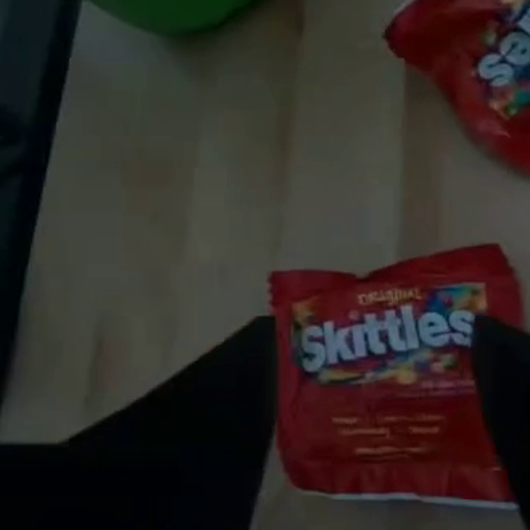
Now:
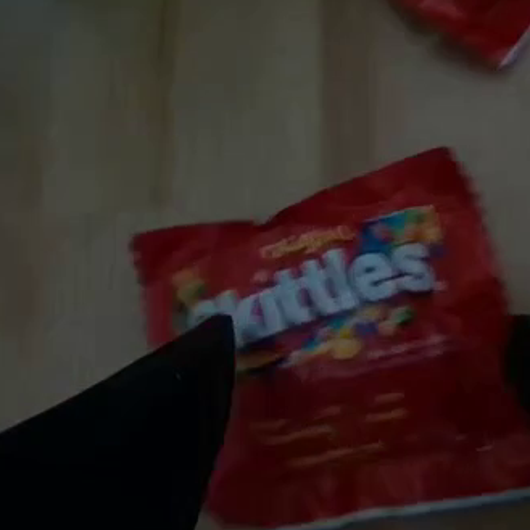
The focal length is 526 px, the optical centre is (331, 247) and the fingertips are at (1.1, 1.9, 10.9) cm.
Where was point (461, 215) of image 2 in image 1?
[504, 294]
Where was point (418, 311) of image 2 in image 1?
[462, 360]
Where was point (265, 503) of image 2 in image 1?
[334, 475]
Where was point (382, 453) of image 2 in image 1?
[419, 455]
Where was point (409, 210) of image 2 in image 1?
[467, 284]
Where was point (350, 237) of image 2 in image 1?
[421, 298]
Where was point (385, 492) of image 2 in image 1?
[418, 485]
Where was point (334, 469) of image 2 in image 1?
[384, 460]
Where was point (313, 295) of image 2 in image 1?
[389, 335]
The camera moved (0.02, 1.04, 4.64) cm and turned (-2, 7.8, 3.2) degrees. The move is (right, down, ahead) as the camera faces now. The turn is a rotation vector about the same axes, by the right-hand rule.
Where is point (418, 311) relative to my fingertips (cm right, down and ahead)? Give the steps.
Same point in image 1: (462, 360)
Lens distortion: small
Corrected for the turn = (462, 360) rotated by (2, -7.8, -3.2) degrees = (393, 333)
Disparity in x = 393 - 418 = -25 px
Pixels from centre = 393 - 331 = 62 px
Depth = (focal length · move right - pixels from centre · move ahead) / disparity = (526 · 0.02 - 62 · 4.64) / (-25) = (10.52 - 287.68) / (-25) = -277.16 / (-25) = 11.1 cm
Right of the camera = (x - centre x) · depth / focal length = (418 - 331) · 11.1 / 526 = 1.8 cm
Down from the camera = (y - centre y) · depth / focal length = (311 - 247) · 11.1 / 526 = 1.4 cm
Offset = (right, down, depth) - fingertips = (1.8, 1.4, 11.1) - (1.1, 1.9, 10.9) = (0.7, -0.5, 0.2) cm
Is that point where the fingertips would close? yes
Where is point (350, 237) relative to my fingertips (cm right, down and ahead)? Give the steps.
Same point in image 1: (421, 298)
Lens distortion: small
Corrected for the turn = (421, 298) rotated by (2, -7.8, -3.2) degrees = (351, 276)
Disparity in y = 276 - 237 = 39 px
Pixels from centre = 276 - 247 = 29 px
Depth = (focal length · move down - pixels from centre · move ahead) / disparity = (526 · 1.04 - 29 · 4.64) / 39 = (547.04 - 134.56) / 39 = 412.48 / 39 = 10.6 cm
Right of the camera = (x - centre x) · depth / focal length = (350 - 331) · 10.6 / 526 = 0.4 cm
Down from the camera = (y - centre y) · depth / focal length = (237 - 247) · 10.6 / 526 = -0.2 cm
Offset = (right, down, depth) - fingertips = (0.4, -0.2, 10.6) - (1.1, 1.9, 10.9) = (-0.7, -2.1, -0.3) cm
Is that point where the fingertips would close? no
